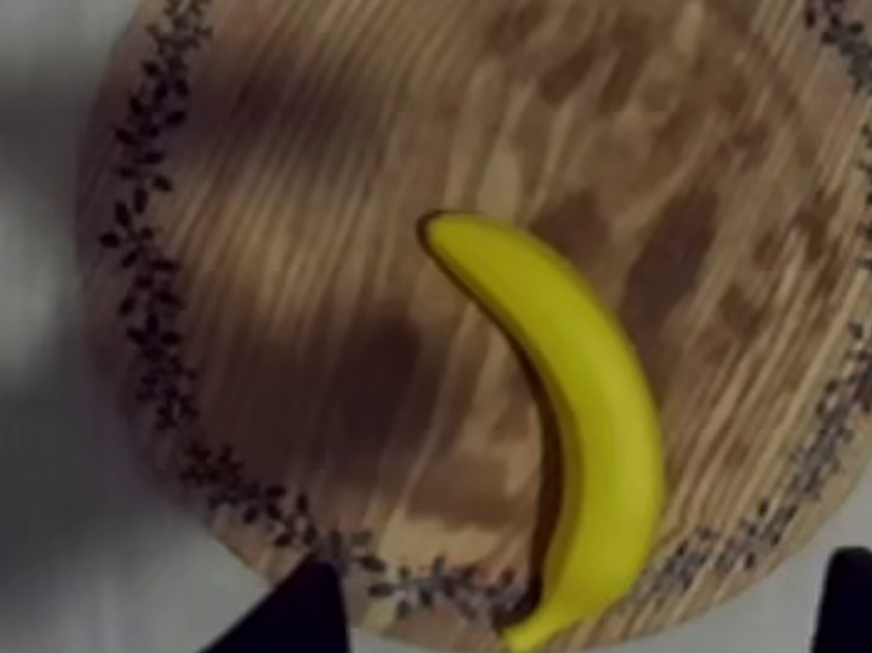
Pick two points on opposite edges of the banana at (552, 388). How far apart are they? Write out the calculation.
Physical size ≈ 14.3 cm
Endpoints: (522, 231), (596, 614)
Size in the image = √((596 − 522)² + (614 − 231)²) = 390 px
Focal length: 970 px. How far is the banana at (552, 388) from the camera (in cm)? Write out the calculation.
Depth = focal length × physical size / size in the image = 970 × 14.3 / 390 = 35.6 cm
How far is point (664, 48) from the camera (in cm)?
36.7
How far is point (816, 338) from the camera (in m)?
0.369
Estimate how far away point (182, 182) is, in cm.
34.0
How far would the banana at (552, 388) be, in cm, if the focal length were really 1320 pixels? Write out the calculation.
Depth = focal length × physical size / size in the image = 1320 × 14.3 / 390 = 48.4 cm
